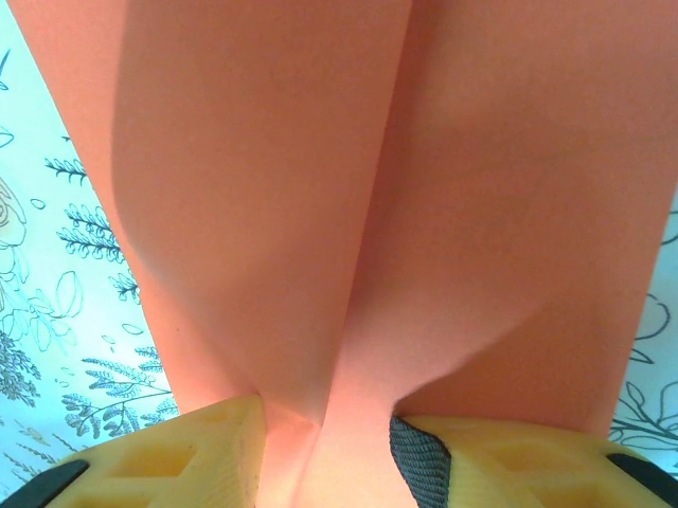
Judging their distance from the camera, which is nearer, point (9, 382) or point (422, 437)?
point (422, 437)

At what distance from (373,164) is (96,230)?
67mm

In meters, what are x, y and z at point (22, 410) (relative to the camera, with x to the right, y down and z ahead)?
(-0.130, 0.064, 0.167)

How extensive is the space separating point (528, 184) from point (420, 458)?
0.056 m

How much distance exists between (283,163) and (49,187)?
2.38 inches

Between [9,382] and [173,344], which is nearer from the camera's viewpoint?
[173,344]

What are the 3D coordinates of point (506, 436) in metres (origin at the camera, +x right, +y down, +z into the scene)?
(0.028, 0.031, 0.070)

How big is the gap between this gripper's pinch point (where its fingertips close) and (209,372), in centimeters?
3.4

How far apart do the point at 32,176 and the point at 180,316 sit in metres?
0.045

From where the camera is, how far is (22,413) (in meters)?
0.168

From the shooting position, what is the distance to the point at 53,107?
7.8 centimetres

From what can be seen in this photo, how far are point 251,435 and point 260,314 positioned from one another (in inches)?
0.93

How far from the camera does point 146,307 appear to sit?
0.324ft

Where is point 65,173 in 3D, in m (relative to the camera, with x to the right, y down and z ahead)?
(-0.058, -0.017, 0.086)

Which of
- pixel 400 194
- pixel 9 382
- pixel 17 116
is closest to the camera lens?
pixel 400 194

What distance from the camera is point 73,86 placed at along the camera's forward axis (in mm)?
73

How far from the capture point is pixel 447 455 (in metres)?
0.072

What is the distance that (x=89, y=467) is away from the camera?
61 mm

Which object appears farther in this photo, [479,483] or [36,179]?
[36,179]

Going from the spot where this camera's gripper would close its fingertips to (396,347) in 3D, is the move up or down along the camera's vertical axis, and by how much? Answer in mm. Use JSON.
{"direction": "up", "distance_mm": 18}

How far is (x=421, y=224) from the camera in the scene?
0.063 m

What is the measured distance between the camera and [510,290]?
0.063 m

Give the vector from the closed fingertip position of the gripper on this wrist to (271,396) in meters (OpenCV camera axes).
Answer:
(-0.017, -0.003, 0.001)

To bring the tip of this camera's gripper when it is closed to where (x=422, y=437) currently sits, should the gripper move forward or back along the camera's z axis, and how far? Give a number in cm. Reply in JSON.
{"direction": "back", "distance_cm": 1.7}

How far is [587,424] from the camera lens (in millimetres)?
70

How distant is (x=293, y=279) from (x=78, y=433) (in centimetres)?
13.9

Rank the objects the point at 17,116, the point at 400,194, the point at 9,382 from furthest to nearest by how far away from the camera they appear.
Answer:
the point at 9,382 → the point at 17,116 → the point at 400,194
